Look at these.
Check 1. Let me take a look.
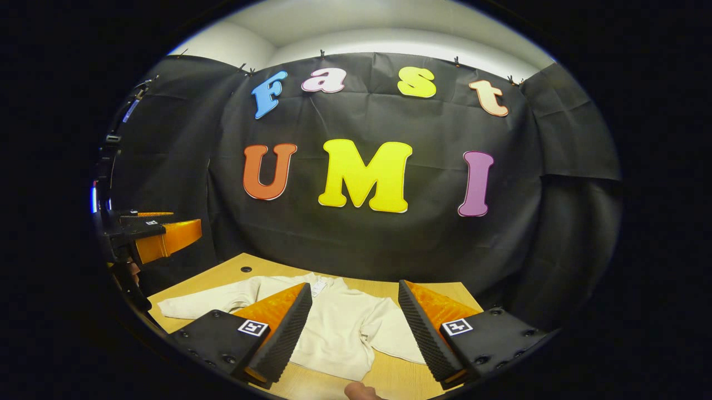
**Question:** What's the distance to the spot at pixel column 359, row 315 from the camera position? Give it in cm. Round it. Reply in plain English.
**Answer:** Looking through the camera, the spot at pixel column 359, row 315 is about 48 cm away.

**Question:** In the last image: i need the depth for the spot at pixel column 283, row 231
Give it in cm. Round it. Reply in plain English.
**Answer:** The range from the camera to the spot at pixel column 283, row 231 is 80 cm.

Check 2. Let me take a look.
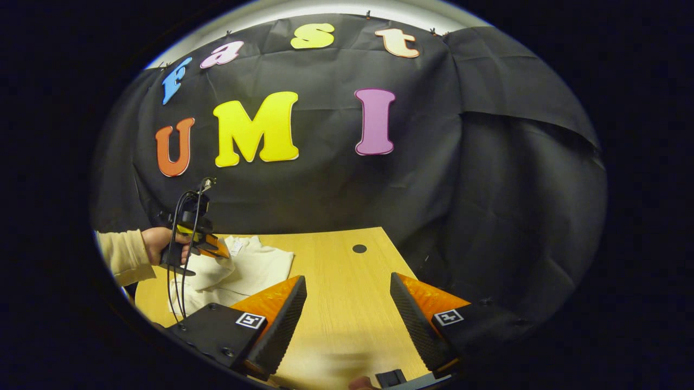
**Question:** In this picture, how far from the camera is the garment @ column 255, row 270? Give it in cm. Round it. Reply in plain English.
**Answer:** Measured from the camera, the garment @ column 255, row 270 is 49 cm away.

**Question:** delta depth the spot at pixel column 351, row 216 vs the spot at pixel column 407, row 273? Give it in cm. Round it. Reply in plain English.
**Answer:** The range offset of the spot at pixel column 351, row 216 beyond the spot at pixel column 407, row 273 is 30 cm.

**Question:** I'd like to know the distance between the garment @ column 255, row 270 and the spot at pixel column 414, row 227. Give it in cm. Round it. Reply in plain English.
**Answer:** Straight-line distance, the garment @ column 255, row 270 to the spot at pixel column 414, row 227: 78 cm.

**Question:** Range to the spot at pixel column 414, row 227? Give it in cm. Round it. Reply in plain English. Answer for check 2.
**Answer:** The distance from the camera to the spot at pixel column 414, row 227 is 86 cm.

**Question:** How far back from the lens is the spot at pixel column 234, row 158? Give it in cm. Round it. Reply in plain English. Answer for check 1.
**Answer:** Looking through the camera, the spot at pixel column 234, row 158 is about 77 cm away.

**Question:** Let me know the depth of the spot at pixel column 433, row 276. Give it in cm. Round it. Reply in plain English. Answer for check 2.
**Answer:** The depth of the spot at pixel column 433, row 276 is 84 cm.

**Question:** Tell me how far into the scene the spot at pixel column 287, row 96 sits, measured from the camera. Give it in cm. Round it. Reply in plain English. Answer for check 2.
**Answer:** In camera coordinates, the spot at pixel column 287, row 96 has a depth of 54 cm.

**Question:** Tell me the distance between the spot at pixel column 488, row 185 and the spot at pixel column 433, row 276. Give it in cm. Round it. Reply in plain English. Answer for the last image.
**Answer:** Between the spot at pixel column 488, row 185 and the spot at pixel column 433, row 276, the distance is 66 cm.

